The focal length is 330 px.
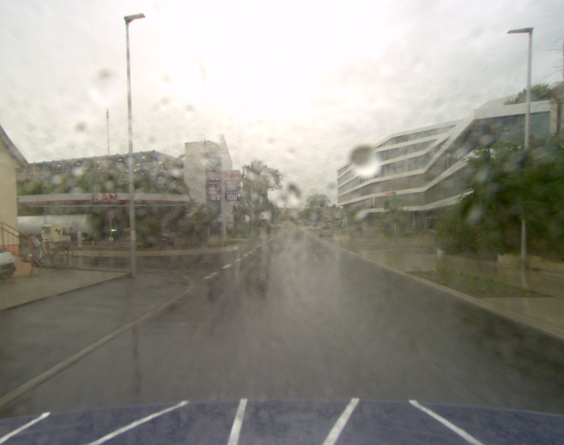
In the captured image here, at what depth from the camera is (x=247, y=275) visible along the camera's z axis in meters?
12.0

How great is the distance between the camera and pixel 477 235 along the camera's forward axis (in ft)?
60.2

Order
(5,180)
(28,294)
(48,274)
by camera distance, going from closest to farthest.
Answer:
(28,294), (5,180), (48,274)

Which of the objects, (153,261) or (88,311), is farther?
(153,261)

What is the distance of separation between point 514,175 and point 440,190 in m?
53.7

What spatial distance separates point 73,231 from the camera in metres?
32.9

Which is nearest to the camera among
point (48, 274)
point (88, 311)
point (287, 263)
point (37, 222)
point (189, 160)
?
point (88, 311)

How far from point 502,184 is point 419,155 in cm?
7537

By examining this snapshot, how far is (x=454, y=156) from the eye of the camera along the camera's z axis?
5031 centimetres

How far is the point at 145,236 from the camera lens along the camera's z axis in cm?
2534

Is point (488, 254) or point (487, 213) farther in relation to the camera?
point (488, 254)

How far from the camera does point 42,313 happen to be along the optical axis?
18.5 ft

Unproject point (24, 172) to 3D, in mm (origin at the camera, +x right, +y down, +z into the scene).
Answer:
(-8298, -1605, 9698)

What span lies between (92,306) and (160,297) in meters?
1.67

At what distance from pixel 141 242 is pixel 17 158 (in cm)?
1651

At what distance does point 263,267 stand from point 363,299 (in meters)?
6.83

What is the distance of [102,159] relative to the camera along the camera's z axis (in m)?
59.3

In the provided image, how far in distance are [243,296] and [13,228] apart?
778 centimetres

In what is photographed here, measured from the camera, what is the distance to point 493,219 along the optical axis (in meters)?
13.1

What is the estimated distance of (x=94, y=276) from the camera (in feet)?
32.2

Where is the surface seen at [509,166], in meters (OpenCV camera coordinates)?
(7.70, -1.89, 12.50)

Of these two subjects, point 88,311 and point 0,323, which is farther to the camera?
point 88,311

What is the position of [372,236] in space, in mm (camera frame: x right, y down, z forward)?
(11179, 1917, 44290)
